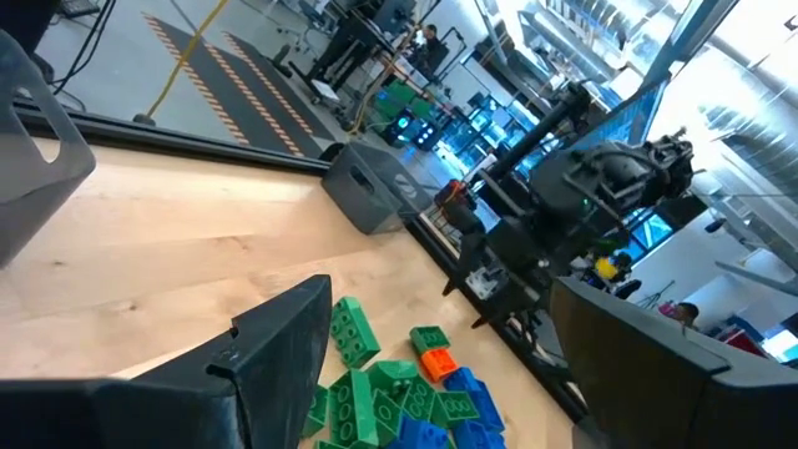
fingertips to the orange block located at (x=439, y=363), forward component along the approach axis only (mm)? About 297 mm along the axis.
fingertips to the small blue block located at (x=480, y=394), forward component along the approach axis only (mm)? About 293 mm along the axis.
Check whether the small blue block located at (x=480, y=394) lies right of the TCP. Yes.
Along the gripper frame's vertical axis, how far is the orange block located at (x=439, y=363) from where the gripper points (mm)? The gripper should go 257 mm down.
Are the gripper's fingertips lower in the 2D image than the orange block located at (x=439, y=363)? No.
